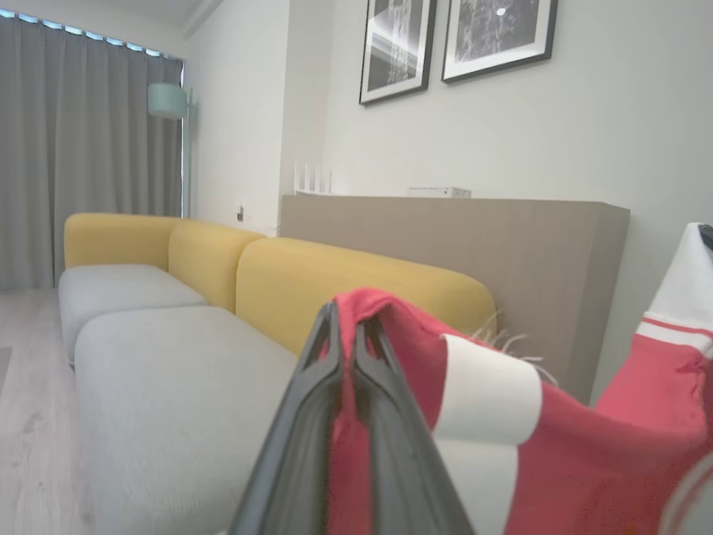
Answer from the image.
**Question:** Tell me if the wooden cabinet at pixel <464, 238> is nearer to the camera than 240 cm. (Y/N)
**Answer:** Y

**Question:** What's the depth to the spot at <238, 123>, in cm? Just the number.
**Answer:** 233.5

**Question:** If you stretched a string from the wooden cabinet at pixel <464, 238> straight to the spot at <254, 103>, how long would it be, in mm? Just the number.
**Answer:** 1656

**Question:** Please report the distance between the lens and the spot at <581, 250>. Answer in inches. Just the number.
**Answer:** 34.2

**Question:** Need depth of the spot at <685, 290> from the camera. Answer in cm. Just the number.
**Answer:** 24.1

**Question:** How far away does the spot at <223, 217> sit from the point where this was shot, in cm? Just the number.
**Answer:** 255.9

